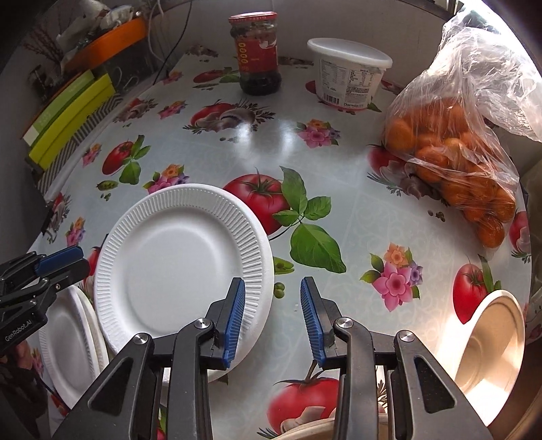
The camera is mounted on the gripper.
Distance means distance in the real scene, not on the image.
**Please determine how far apart the spot at (x=409, y=123) and the spot at (x=231, y=340) are.**
24.9 cm

**depth of the spot at (x=385, y=116)**
23.9 cm

**What is the direct line distance between the spot at (x=385, y=116) and the spot at (x=234, y=93)?**
23.8 cm

**What's the depth of the spot at (x=346, y=281) in this frame?**
15.2 cm

**the depth at the spot at (x=296, y=98)?**
26.1 cm

**what's the gap in depth from the spot at (x=409, y=123) to the spot at (x=234, y=93)**
11.5 cm

